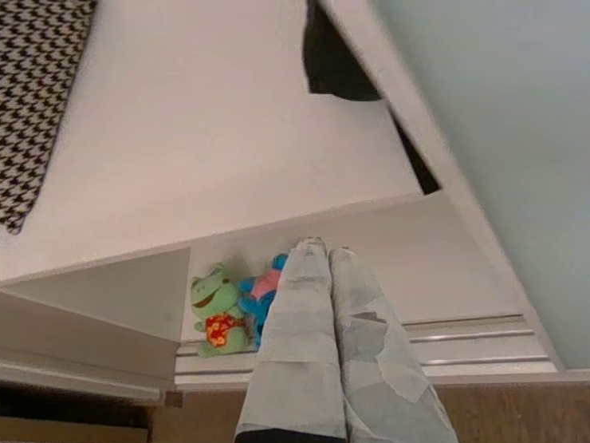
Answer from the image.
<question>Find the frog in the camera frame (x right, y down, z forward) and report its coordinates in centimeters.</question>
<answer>[-12.5, 1.0, 105.4]</answer>
